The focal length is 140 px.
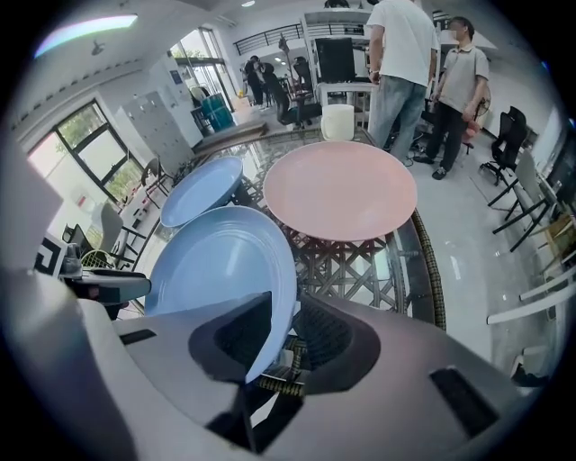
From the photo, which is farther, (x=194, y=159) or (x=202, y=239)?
(x=194, y=159)

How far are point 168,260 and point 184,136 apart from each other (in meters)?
3.630

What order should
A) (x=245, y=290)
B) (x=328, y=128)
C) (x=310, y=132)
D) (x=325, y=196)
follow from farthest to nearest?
(x=310, y=132) → (x=328, y=128) → (x=325, y=196) → (x=245, y=290)

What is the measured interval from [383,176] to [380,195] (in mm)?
46

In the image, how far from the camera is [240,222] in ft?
0.528

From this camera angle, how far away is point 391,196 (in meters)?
0.177

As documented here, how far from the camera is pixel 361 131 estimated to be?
0.350 m

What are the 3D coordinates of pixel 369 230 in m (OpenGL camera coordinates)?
(0.098, -0.004, -0.149)

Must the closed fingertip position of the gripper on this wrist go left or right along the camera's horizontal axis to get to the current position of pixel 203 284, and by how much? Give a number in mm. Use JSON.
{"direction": "left", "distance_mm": 99}

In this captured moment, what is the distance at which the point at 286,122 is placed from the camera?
147.1 centimetres

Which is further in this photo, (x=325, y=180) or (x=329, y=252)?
(x=325, y=180)

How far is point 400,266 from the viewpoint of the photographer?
0.478 feet

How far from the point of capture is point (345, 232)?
161mm

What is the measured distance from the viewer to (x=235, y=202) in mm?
294

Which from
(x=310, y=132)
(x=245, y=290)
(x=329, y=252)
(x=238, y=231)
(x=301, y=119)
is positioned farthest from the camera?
(x=301, y=119)

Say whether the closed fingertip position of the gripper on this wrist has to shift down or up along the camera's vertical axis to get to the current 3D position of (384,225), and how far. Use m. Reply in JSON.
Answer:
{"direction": "up", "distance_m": 0.056}

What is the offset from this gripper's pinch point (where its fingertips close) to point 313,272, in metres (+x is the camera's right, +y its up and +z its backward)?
(0.041, -0.006, -0.067)

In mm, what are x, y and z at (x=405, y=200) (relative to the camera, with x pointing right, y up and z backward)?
(165, 38, -154)

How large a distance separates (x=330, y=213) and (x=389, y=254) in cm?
10.1

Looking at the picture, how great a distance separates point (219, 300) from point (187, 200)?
316 mm

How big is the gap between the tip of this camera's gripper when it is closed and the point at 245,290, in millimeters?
52

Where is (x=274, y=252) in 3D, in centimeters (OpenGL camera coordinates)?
(-1.4, -2.5, -13.6)

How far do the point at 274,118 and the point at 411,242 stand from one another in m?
3.121

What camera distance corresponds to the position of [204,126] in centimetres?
302.8

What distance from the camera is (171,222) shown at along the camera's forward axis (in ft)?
0.848

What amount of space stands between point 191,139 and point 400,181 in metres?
3.840
